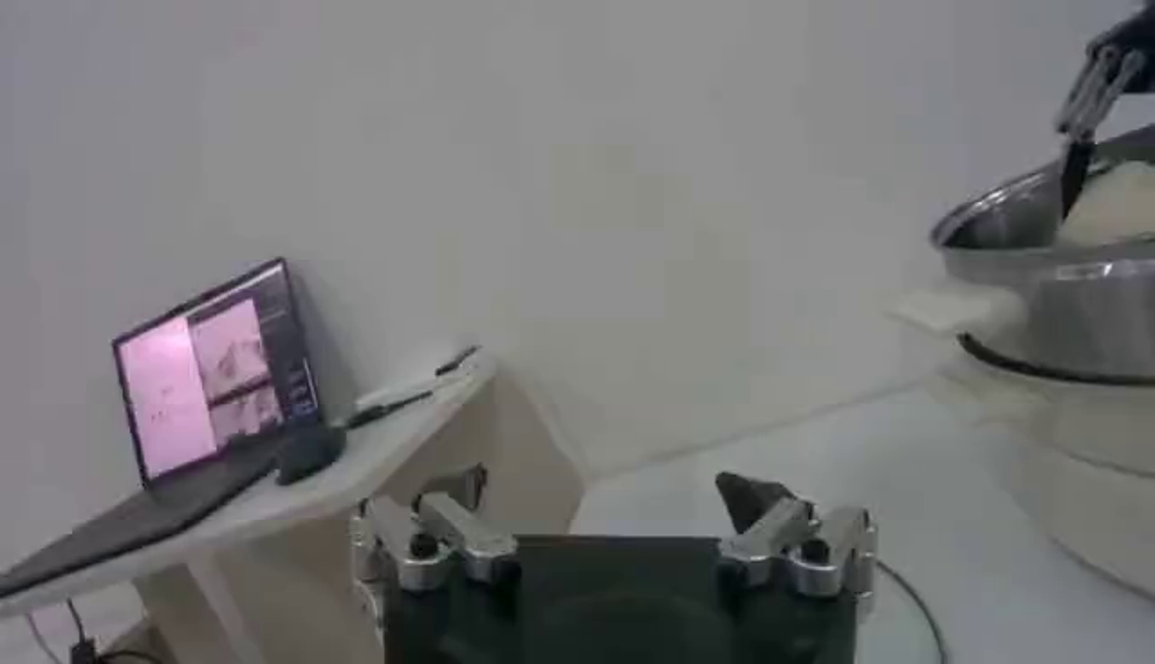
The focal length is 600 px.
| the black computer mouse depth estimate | 60.7 cm |
